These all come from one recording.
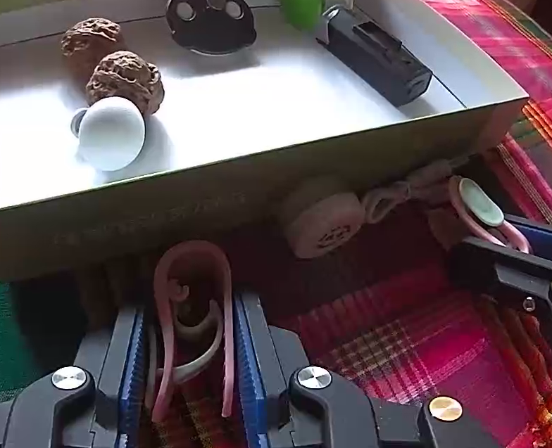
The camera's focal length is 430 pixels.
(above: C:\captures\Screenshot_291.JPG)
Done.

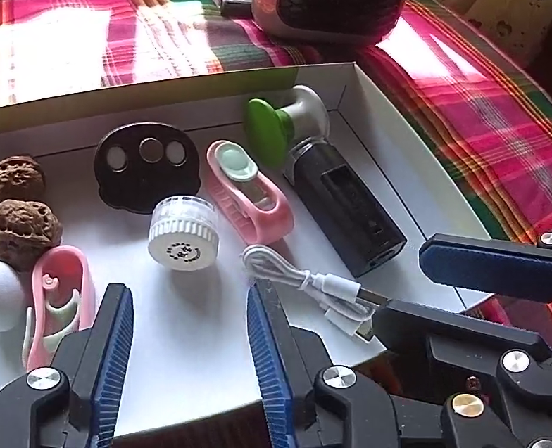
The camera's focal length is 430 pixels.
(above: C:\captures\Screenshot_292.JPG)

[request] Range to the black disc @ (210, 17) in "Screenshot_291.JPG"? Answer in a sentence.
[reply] The camera depth at the black disc @ (210, 17) in "Screenshot_291.JPG" is 19.4 centimetres.
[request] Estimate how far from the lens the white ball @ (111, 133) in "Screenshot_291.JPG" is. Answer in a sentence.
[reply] Looking through the camera, the white ball @ (111, 133) in "Screenshot_291.JPG" is about 13.4 centimetres away.
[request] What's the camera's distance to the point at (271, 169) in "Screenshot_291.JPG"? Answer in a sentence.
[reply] The range from the camera to the point at (271, 169) in "Screenshot_291.JPG" is 12.5 centimetres.
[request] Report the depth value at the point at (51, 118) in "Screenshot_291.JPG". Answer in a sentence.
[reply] Seen from the camera, the point at (51, 118) in "Screenshot_291.JPG" lies at a depth of 15.5 centimetres.
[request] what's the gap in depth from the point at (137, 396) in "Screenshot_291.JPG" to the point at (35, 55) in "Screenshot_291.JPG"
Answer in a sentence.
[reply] Behind the point at (137, 396) in "Screenshot_291.JPG", at a greater camera distance, sits the point at (35, 55) in "Screenshot_291.JPG", by 9.5 centimetres.
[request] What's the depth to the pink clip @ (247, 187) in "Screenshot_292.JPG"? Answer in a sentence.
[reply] Seen from the camera, the pink clip @ (247, 187) in "Screenshot_292.JPG" lies at a depth of 18.3 centimetres.
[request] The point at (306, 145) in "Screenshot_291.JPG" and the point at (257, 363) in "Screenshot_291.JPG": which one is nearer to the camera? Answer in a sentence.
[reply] Checking the point at (306, 145) in "Screenshot_291.JPG" against the point at (257, 363) in "Screenshot_291.JPG", the one with less depth is the point at (257, 363) in "Screenshot_291.JPG".
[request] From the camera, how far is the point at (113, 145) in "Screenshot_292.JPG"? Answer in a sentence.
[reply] Along the camera's viewing axis, the point at (113, 145) in "Screenshot_292.JPG" is 17.3 centimetres out.
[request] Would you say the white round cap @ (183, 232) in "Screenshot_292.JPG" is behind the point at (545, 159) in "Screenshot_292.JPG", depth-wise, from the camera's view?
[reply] nope
